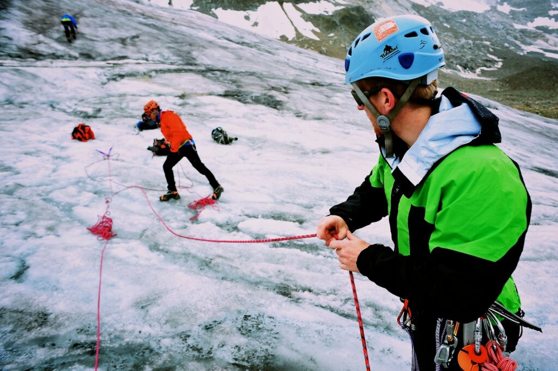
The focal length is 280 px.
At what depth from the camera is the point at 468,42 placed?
49562 millimetres

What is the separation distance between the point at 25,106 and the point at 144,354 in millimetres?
7945

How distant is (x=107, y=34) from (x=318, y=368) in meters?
13.8

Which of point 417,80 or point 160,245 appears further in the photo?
point 160,245

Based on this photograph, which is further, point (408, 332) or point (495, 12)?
point (495, 12)

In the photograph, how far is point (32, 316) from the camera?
2430 millimetres

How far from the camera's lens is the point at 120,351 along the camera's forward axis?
221 cm

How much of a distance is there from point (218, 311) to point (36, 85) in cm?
911

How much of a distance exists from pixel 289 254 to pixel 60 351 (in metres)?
2.18

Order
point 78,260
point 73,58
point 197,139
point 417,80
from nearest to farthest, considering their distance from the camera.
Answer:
point 417,80 < point 78,260 < point 197,139 < point 73,58

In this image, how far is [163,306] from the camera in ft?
8.49

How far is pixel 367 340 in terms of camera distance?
231 centimetres

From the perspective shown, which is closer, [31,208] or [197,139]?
[31,208]

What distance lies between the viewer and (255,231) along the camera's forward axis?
3752 mm

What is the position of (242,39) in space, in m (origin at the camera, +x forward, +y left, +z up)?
(15.20, 1.95, 7.85)

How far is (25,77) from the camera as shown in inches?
314

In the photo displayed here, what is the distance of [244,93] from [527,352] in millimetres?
9028

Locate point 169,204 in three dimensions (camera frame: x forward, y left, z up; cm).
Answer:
(431, 166, -29)

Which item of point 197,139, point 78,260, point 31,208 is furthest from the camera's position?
point 197,139

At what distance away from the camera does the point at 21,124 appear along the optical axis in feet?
20.7

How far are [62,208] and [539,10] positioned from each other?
381 feet

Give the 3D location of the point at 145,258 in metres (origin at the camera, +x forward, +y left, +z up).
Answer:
(3.21, 1.51, -0.82)

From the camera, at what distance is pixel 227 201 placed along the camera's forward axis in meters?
4.45
